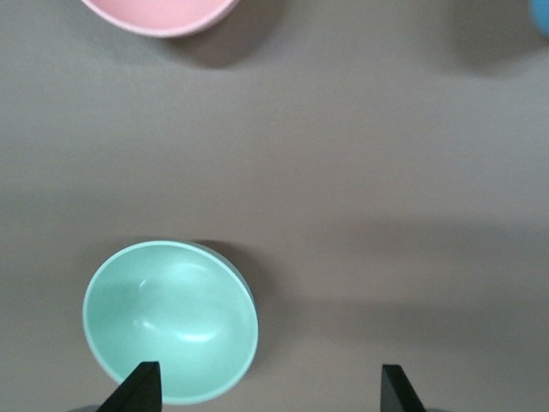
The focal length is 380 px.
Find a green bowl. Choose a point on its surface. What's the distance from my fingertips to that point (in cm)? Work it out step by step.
Where the fingertips would meet: pixel (274, 372), depth ≈ 16.4 cm
Green bowl: pixel (170, 302), depth ≈ 33.6 cm
Forward = object depth − fingertip depth = 33.6 − 16.4 = 17.2 cm
Right of the fingertips ≈ -10.4 cm
Down from the fingertips ≈ 0.0 cm
Straight-line distance = √(forward² + right² + down²) = √(17.2² + (-10.4)² + 0.0²) = 20.1 cm
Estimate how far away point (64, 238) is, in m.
0.332
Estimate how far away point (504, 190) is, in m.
0.307
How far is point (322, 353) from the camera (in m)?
0.348
